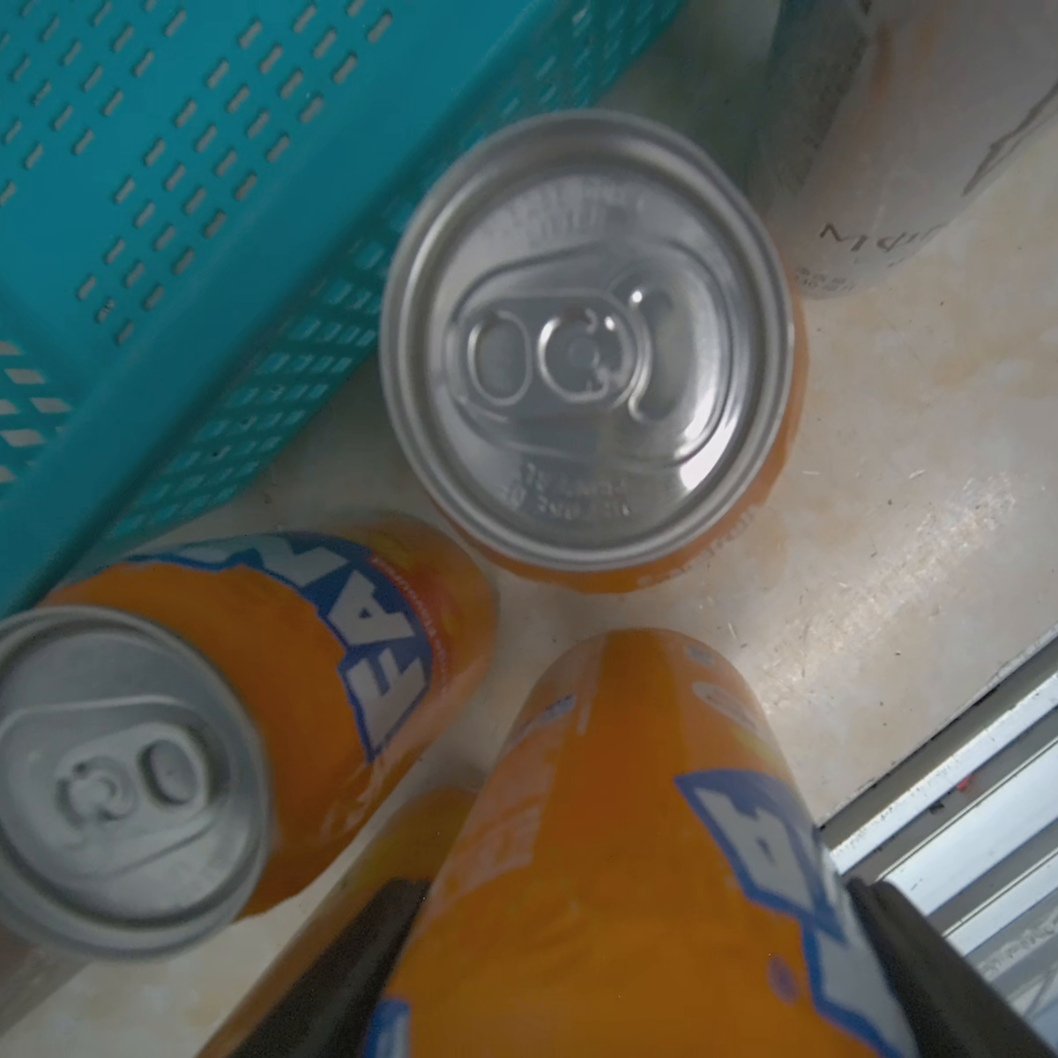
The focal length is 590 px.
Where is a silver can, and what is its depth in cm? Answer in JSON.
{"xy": [97, 777], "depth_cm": 8.6}
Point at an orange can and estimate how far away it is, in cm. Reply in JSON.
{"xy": [179, 729], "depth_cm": 8.4}
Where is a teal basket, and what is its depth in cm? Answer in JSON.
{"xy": [85, 207], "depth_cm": 18.5}
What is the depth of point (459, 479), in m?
0.08
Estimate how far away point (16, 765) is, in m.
0.09
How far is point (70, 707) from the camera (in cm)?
8.5
